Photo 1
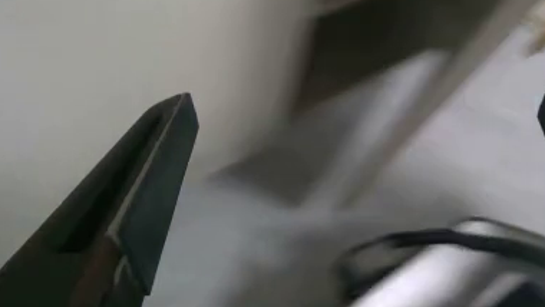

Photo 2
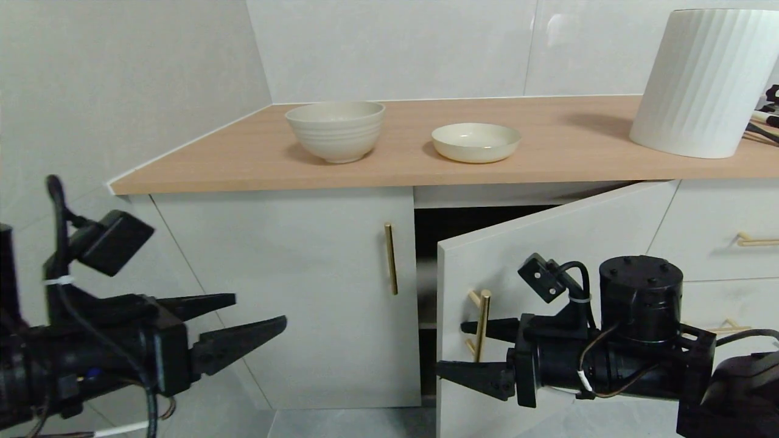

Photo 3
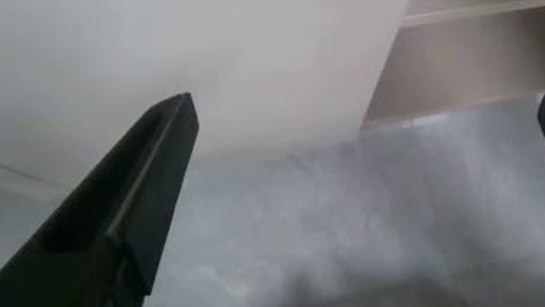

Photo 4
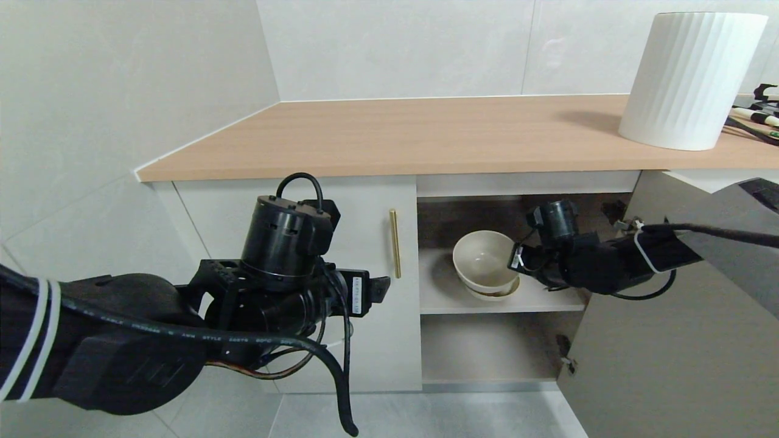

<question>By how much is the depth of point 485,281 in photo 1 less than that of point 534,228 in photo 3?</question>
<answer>0.154 meters.</answer>
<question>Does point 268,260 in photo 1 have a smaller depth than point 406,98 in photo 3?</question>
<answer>No.</answer>
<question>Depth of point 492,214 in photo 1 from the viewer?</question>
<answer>0.908 meters.</answer>
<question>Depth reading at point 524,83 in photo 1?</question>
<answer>1.013 meters.</answer>
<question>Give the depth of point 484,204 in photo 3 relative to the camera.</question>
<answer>0.776 meters.</answer>
